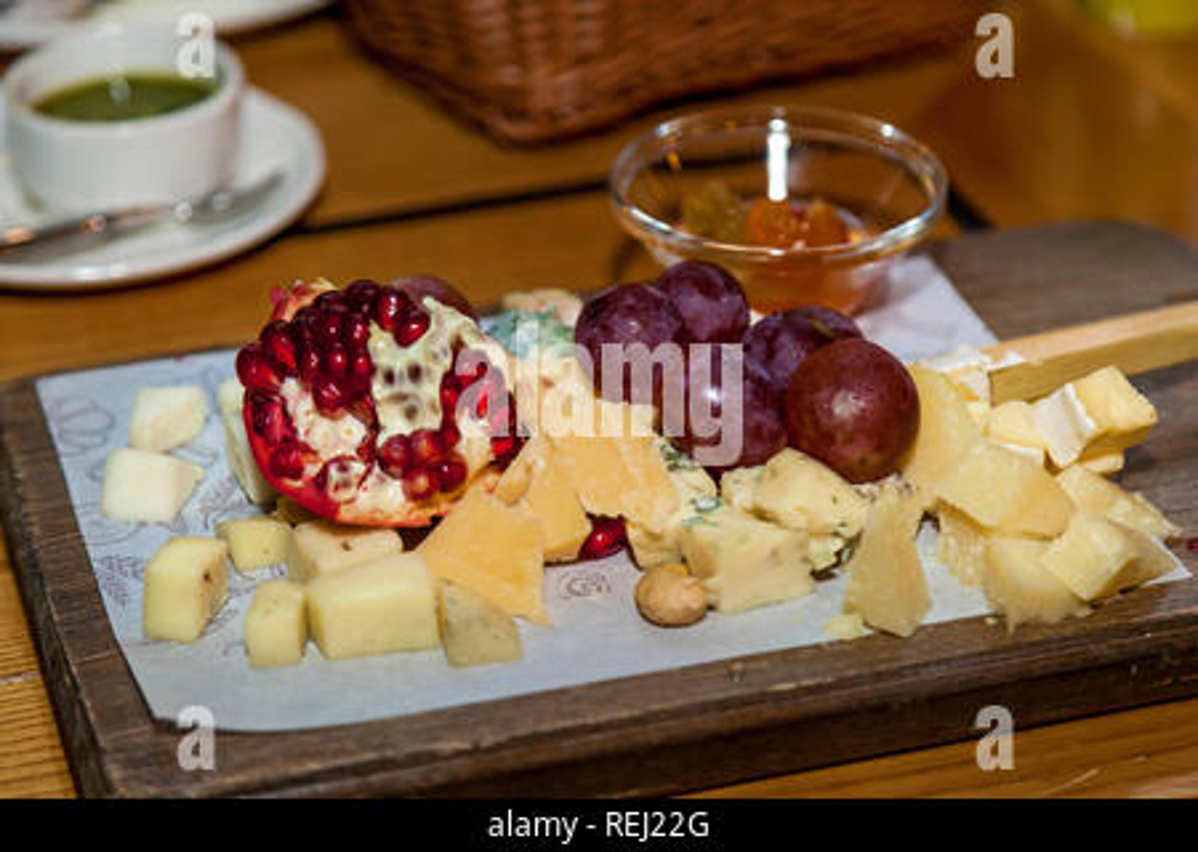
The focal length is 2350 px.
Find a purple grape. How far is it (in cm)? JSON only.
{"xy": [720, 416], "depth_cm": 54.6}
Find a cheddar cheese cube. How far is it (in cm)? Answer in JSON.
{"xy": [374, 608], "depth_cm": 50.7}
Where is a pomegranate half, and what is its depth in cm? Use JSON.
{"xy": [376, 403], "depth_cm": 52.4}
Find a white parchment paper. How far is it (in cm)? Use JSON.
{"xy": [421, 674], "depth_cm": 50.5}
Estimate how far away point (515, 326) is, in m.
0.576
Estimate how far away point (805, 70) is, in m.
0.818
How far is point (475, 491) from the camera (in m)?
0.528
